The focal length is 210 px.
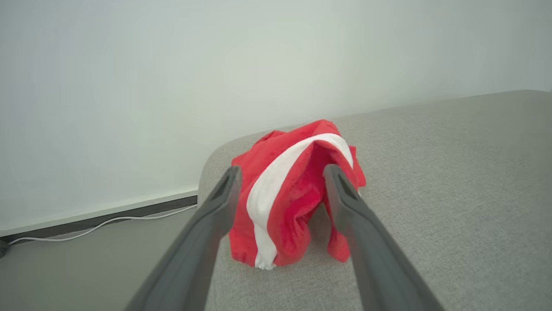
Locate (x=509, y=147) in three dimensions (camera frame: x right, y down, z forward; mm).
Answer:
(382, -11, 337)

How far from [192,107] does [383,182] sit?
0.445 m

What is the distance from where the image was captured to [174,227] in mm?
532

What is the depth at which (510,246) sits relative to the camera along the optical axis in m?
0.213

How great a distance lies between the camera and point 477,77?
24.50 inches

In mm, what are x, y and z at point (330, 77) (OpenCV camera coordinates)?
(139, -195, 544)

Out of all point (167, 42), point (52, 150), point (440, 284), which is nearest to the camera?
point (440, 284)

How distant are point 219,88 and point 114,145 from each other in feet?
1.007

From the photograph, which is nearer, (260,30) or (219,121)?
(260,30)

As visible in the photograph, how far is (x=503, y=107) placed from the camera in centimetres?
44.0

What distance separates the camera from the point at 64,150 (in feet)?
1.653

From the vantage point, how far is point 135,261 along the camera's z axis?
0.473m

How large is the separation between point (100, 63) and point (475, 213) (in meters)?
0.657

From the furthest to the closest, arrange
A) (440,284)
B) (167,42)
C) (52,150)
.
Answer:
(52,150) > (167,42) > (440,284)

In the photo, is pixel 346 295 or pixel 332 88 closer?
pixel 346 295

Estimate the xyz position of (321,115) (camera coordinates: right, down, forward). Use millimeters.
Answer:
(127, -108, 597)

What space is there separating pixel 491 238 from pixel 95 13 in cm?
66.4

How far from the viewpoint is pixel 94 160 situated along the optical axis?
543 mm

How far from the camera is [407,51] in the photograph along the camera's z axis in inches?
21.18

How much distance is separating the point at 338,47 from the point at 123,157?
0.608 meters

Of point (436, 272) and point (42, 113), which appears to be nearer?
point (436, 272)

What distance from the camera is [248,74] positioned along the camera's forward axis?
1.642 feet

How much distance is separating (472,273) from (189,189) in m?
0.614
